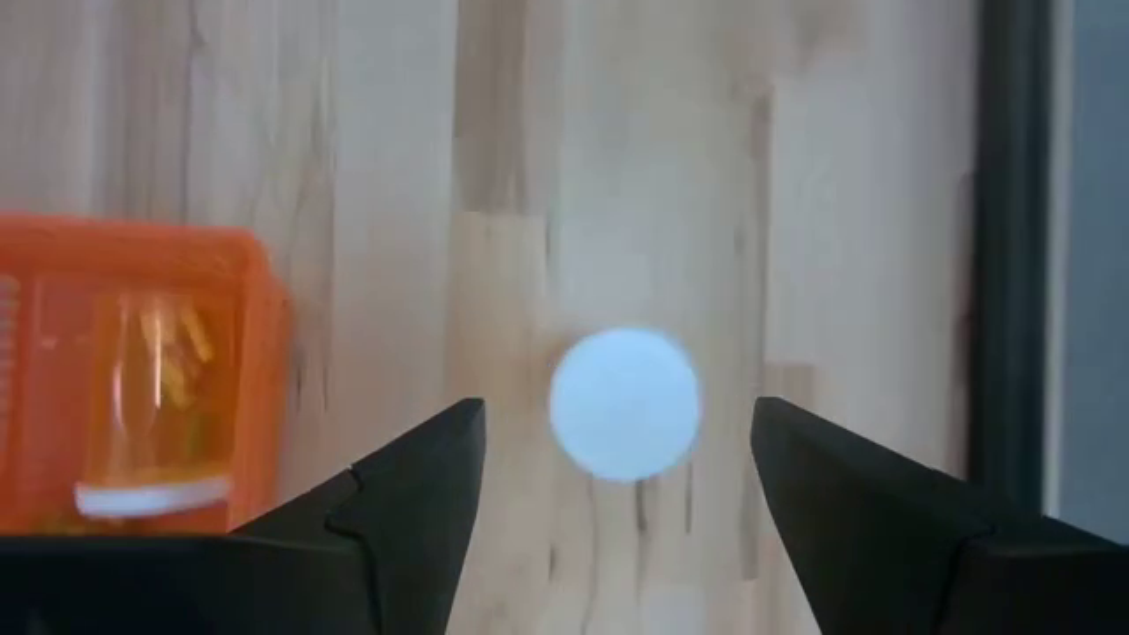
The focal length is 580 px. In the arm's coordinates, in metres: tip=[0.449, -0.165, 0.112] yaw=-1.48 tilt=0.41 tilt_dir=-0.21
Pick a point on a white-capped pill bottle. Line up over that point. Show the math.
White-capped pill bottle: pixel (621, 404)
Going straight down, the gripper lands at: (579, 391)
Offset right in the image ≈ 0.013 m
Offset up in the image ≈ -0.004 m
Image right, in the arm's axes = (cos(yaw), sin(yaw)) = (cos(-1.48), sin(-1.48)) = (0.091, -0.996)
Image up, in the arm's axes = (-sin(yaw), cos(yaw)) = (0.996, 0.091)
Move = offset right * image right + offset up * image up = 0.013 * (0.091, -0.996) + (-0.004) * (0.996, 0.091) = (-0.003, -0.013) m
New position = tip + move = (0.449, -0.165) + (-0.003, -0.013) = (0.446, -0.178) m
Length of the move = sqrt((-0.003)^2 + (-0.013)^2) = 0.013 m
Lined up to begin with (within 0.02 m)? 0.013 < 0.02, so yes
